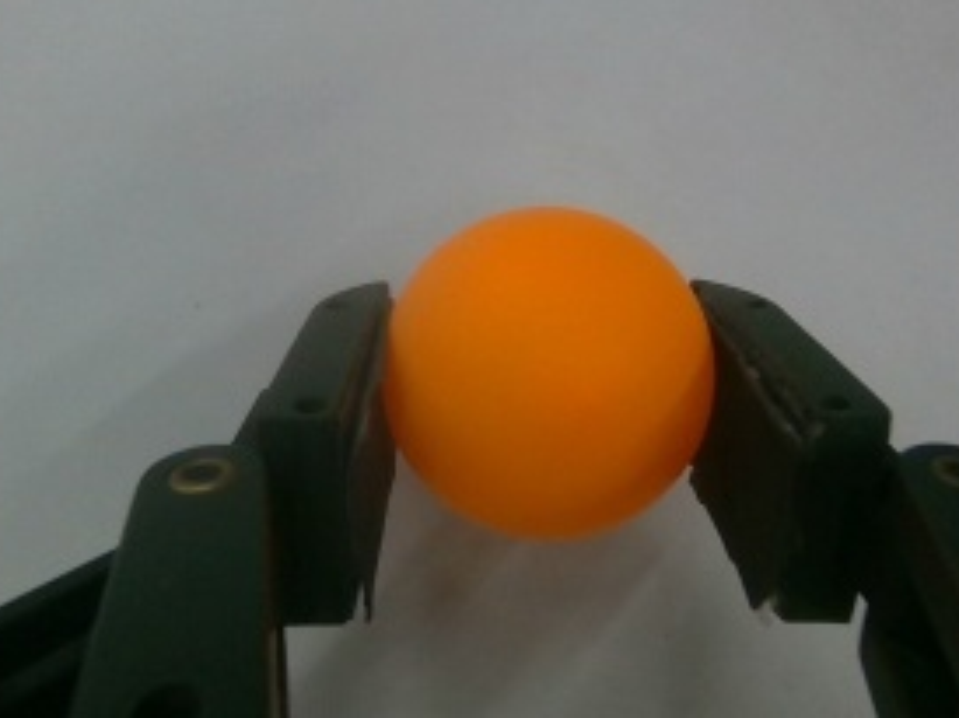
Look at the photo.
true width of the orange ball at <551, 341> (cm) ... 3
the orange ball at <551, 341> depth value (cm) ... 7
